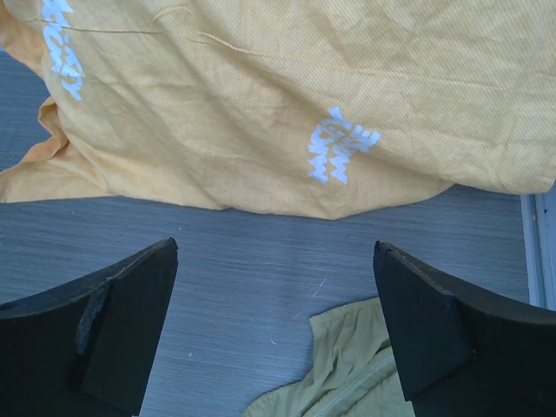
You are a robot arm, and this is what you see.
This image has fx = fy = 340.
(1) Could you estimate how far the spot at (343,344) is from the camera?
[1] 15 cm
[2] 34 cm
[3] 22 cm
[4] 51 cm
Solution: [2]
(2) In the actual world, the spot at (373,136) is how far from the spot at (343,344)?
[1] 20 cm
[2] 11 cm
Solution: [1]
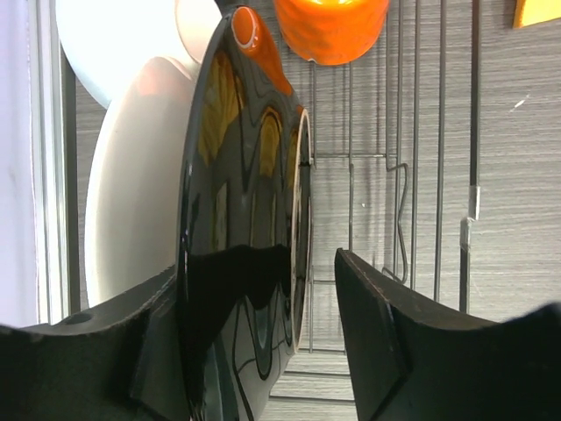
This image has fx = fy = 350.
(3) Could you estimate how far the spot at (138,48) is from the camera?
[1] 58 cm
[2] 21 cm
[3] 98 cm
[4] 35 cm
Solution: [2]
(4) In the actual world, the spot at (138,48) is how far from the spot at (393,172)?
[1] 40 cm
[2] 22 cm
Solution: [2]
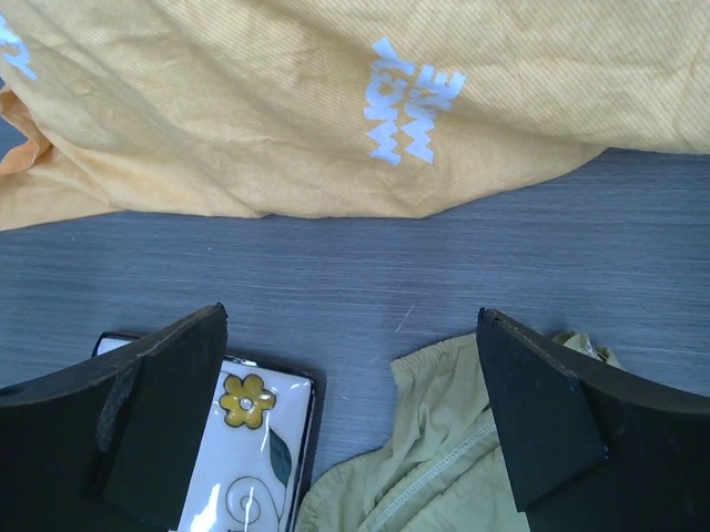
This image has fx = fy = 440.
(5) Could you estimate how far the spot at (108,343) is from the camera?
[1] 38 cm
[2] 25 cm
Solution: [1]
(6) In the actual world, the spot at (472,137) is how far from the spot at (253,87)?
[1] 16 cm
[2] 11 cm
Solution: [1]
